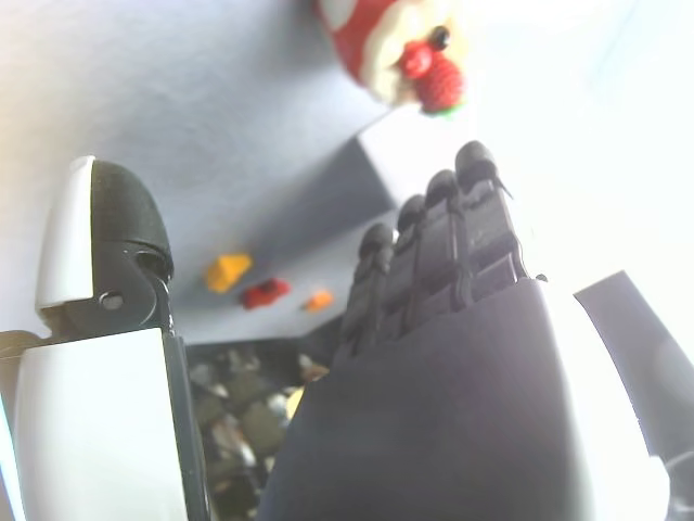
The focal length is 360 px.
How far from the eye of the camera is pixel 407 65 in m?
0.15

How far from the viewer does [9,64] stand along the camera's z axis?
0.395ft

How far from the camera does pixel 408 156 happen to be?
24.7cm

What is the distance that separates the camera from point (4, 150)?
146 mm

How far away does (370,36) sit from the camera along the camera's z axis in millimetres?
139

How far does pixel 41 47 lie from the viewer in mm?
121

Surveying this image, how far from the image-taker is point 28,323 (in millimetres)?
273

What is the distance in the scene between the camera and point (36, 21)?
11.4cm

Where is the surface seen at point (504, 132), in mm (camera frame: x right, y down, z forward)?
(90, -97, 240)

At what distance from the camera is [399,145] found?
0.819 feet

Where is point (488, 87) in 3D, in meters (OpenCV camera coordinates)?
(0.081, -0.131, 0.247)
